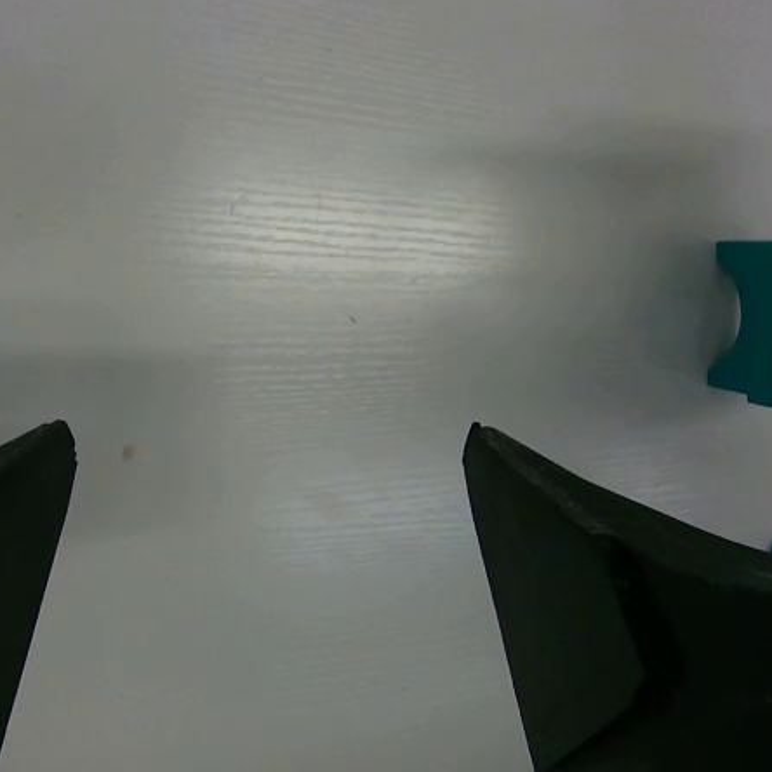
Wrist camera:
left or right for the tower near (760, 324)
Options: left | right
right
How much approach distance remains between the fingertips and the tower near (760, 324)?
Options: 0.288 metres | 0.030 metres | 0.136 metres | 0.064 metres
0.136 metres
